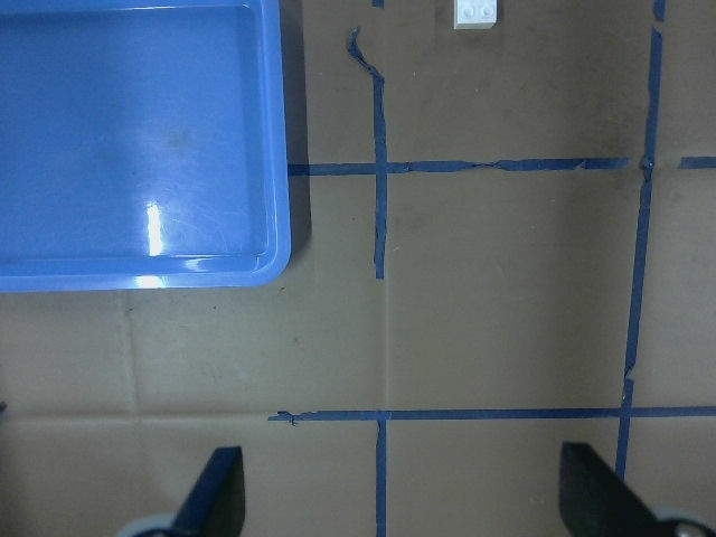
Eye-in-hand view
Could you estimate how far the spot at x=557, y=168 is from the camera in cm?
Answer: 46.4
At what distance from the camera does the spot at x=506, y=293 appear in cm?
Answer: 48.6
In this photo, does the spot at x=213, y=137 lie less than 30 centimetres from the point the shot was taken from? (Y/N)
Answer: N
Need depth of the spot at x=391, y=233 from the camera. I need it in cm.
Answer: 47.7
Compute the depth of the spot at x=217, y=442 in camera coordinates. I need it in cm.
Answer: 51.9
